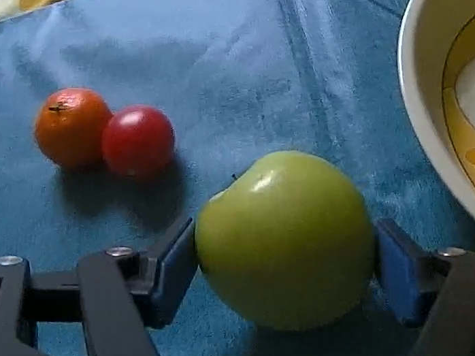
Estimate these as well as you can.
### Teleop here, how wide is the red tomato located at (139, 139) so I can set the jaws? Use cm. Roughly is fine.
Around 3 centimeters

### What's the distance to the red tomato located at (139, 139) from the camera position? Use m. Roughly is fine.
Around 0.20 meters

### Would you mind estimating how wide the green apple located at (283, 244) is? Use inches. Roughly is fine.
Around 2 inches

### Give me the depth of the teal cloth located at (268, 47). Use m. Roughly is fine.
Around 0.25 meters

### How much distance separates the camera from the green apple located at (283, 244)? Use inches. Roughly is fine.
Around 5 inches

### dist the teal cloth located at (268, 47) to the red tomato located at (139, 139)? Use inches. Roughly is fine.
Around 3 inches

